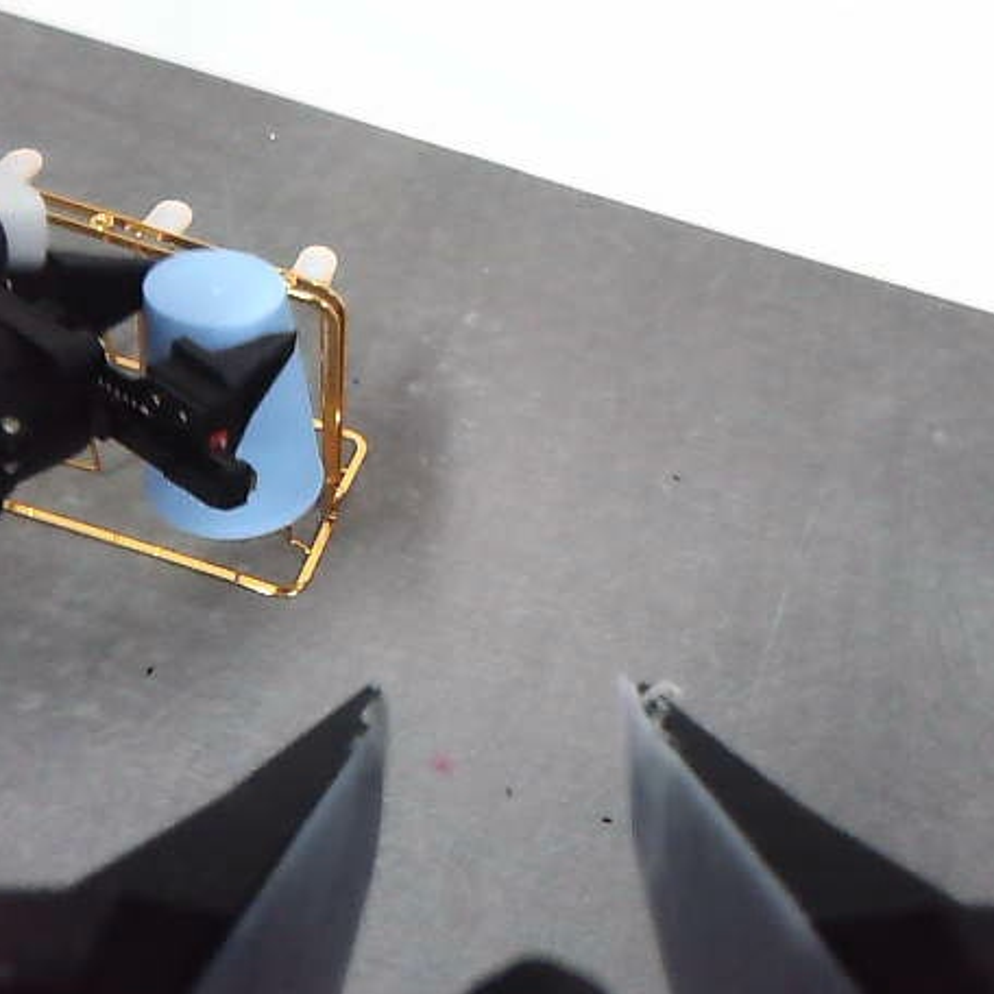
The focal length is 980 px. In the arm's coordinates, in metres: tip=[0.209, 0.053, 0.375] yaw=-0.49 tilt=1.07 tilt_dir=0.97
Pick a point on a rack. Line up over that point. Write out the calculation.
Rack: at (277, 585)
Going straight down, the gripper lands: below the picture
Gap right in the picture ~ -0.063 m
Gap up in the picture ~ 0.253 m
Picture right, in the arm's axes = (cos(yaw), sin(yaw)) = (cos(-0.49), sin(-0.49)) = (0.882, -0.471)
Picture up, in the arm's axes = (-sin(yaw), cos(yaw)) = (0.471, 0.882)
Move = gap right * picture right + gap up * picture up = -0.063 * (0.882, -0.471) + 0.253 * (0.471, 0.882) = (0.064, 0.253) m
Goal = tip + move = (0.209, 0.053) + (0.064, 0.253) = (0.273, 0.306) m
Length of the move = sqrt(0.064**2 + 0.253**2) = 0.261 m
Lined up to begin with (within 0.02 m)? 0.261 >= 0.02, so no
